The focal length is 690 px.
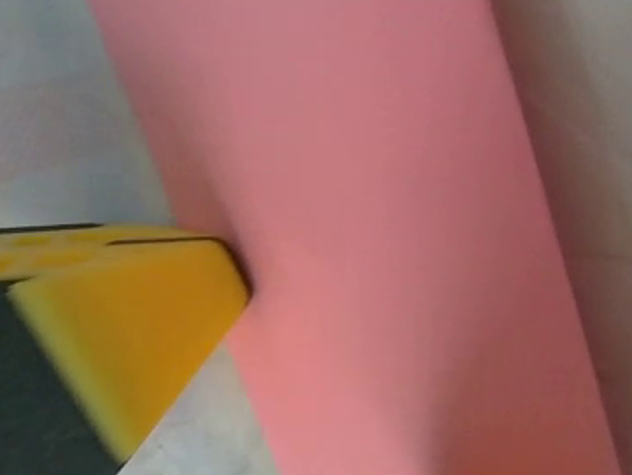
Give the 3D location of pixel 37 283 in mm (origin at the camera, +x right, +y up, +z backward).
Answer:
(-44, -7, -115)

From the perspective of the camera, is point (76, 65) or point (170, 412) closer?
point (76, 65)

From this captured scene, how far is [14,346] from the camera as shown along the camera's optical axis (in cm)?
11.7

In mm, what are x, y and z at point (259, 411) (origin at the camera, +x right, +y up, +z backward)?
(-12, -39, -154)

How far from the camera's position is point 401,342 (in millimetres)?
111

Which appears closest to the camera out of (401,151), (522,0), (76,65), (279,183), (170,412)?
(522,0)

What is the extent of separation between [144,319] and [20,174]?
109 millimetres

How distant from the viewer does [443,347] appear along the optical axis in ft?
0.341

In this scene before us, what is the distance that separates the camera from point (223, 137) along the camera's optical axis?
5.09 inches

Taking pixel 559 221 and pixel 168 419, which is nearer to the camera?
pixel 559 221

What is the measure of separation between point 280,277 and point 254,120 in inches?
1.17

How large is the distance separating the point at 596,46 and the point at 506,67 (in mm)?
12

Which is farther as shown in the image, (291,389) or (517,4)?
(291,389)

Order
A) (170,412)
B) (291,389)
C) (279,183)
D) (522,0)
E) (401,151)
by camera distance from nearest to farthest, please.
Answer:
(522,0), (401,151), (279,183), (291,389), (170,412)

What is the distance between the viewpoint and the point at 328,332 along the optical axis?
0.125m

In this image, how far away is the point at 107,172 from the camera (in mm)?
169

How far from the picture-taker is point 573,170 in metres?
0.079

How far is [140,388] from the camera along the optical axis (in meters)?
0.124

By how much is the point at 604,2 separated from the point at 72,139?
140mm

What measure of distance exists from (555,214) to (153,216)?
0.102 meters

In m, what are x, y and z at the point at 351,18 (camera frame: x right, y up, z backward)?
(0.005, 0.030, -0.097)

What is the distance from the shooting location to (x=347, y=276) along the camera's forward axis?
11.5cm

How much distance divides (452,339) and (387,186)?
25 millimetres
